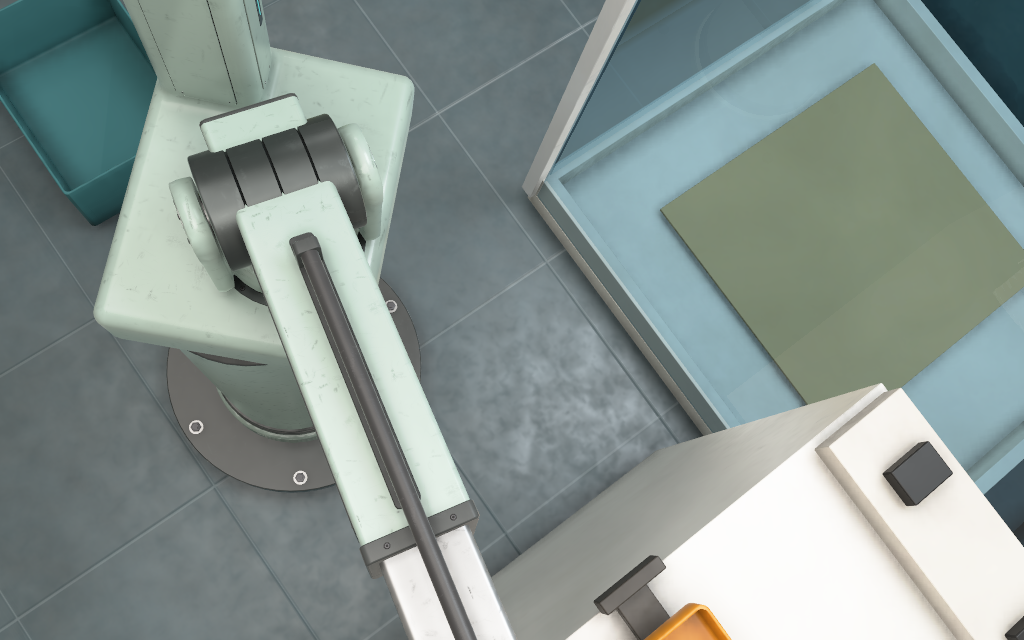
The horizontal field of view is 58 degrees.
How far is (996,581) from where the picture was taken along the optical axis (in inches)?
39.53

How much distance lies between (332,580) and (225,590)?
195mm

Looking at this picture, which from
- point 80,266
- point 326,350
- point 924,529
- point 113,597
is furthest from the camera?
point 80,266

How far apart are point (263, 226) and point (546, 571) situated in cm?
82.1

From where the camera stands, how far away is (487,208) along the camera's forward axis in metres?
1.97

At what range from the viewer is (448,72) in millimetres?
2023

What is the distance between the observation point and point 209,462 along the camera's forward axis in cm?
171.8

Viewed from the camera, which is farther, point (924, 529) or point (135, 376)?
point (135, 376)

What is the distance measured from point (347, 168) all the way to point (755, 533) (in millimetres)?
583

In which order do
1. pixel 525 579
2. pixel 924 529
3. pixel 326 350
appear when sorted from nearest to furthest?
pixel 326 350, pixel 924 529, pixel 525 579

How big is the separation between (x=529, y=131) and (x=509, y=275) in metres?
0.33

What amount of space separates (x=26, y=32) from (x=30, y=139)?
0.924 feet

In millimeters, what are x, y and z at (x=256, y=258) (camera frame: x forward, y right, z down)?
(794, -219, -53)

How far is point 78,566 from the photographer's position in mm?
1685

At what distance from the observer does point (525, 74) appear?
6.727ft

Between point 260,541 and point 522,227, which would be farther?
point 522,227

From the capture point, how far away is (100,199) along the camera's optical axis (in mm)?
1744

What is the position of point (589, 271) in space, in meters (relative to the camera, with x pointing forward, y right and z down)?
(1.929, 0.162, -0.101)

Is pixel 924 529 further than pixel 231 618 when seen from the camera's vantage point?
No

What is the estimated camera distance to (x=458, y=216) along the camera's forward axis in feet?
6.40

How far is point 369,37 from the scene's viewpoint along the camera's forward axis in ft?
6.60

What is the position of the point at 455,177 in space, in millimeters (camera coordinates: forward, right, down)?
(1969, -120, -303)

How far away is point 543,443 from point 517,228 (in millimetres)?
457
